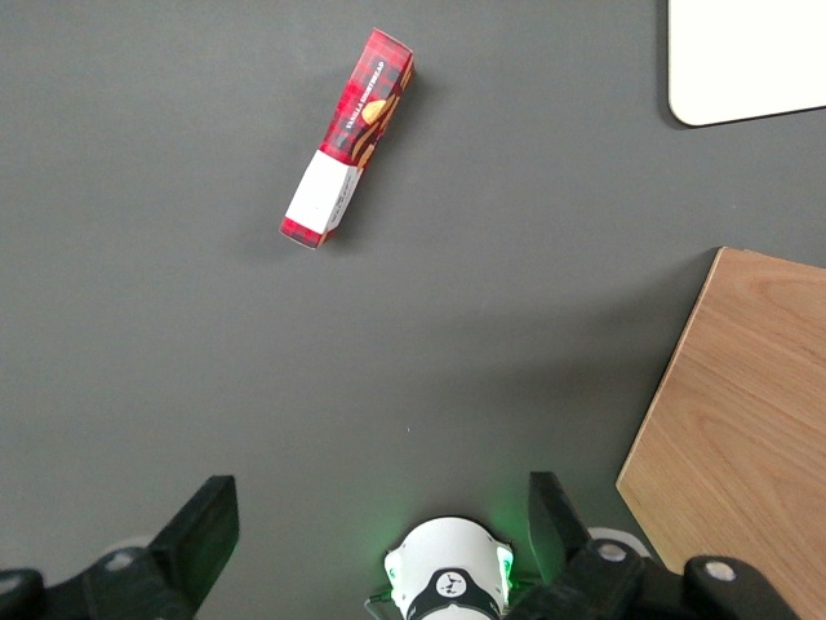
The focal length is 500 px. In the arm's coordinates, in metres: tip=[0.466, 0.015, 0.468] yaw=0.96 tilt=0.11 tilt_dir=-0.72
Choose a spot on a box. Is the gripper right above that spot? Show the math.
Box: at (382, 74)
Spot straight below the gripper: (408, 256)
Error right in the picture: about -0.020 m
Error up in the picture: about 0.186 m
Picture right, in the arm's axes = (cos(yaw), sin(yaw)) = (cos(0.96), sin(0.96)) = (0.574, 0.819)
Picture up, in the arm's axes = (-sin(yaw), cos(yaw)) = (-0.819, 0.574)
Move = error right * picture right + error up * picture up = -0.020 * (0.574, 0.819) + 0.186 * (-0.819, 0.574) = (-0.164, 0.090) m
New position = tip + move = (0.466, 0.015) + (-0.164, 0.090) = (0.302, 0.105) m
Length of the move = sqrt((-0.164)^2 + 0.090^2) = 0.187 m
Lined up (within 0.02 m)? 0.187 >= 0.02, so no
